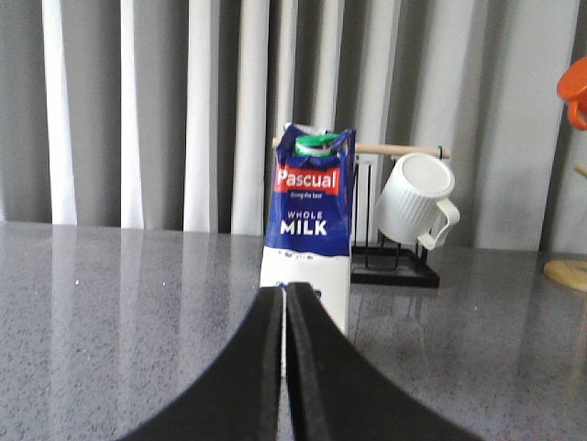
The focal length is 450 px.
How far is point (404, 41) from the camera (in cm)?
76.1
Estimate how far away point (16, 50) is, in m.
0.74
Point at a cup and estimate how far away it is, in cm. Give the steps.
Pixel: (418, 187)
Edges: (402, 243), (441, 161)
Apparent size = sqrt((441 - 402)^2 + (243 - 161)^2) = 91 px
True size ≈ 12.0 cm
Depth = focal length * true size / apparent size = 450 * 12.0 / 91 = 59.3 cm
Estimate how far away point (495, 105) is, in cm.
78.5
